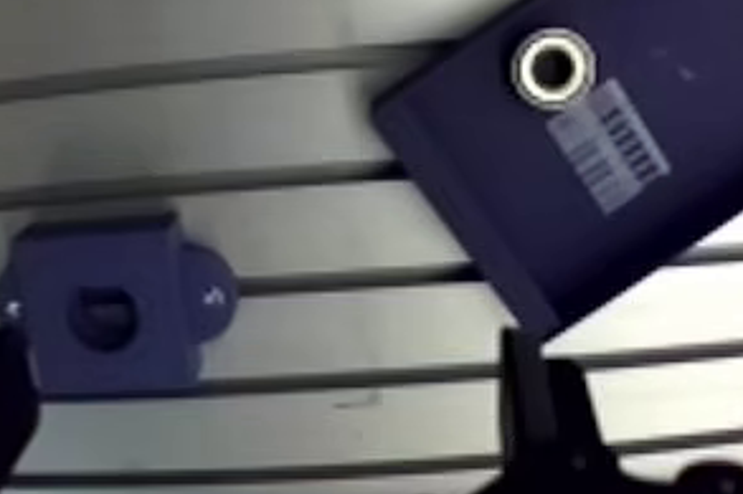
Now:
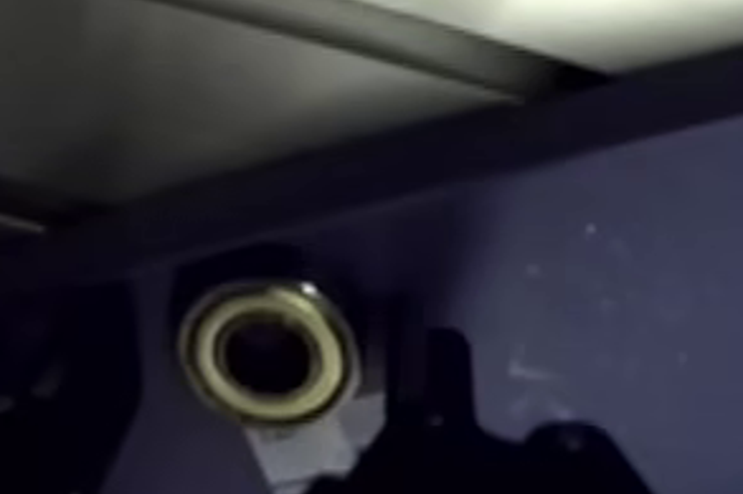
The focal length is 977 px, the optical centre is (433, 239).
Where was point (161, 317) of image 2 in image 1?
[497, 69]
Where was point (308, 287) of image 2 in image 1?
[560, 29]
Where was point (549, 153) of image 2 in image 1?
out of view
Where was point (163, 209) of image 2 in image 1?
[489, 24]
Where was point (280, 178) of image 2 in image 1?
out of view
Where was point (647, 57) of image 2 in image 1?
out of view
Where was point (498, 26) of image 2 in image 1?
out of view
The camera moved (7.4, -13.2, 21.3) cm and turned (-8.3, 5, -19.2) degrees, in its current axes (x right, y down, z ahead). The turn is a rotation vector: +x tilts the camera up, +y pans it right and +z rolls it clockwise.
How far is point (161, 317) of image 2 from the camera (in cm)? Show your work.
Same point in image 1: (497, 69)
Lens distortion: too large to triangulate
Depth by eye ≈ 18.0 cm
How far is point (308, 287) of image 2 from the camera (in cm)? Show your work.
Same point in image 1: (560, 29)
Lens distortion: small
Corrected for the turn = (560, 29) rotated by (8.3, -5, 19.2) degrees = (566, -77)
Parallax in y = -77 - 287 = -364 px
Pixels from centre = -77 - 239 = -316 px
Depth = (focal length × move down - pixels from centre × move ahead) / parallax = (977 × (-13.2) - (-316) × 21.3) / (-364) = (-12896.4 - (-6730.8)) / (-364) = -6165.6 / (-364) = 16.9 cm
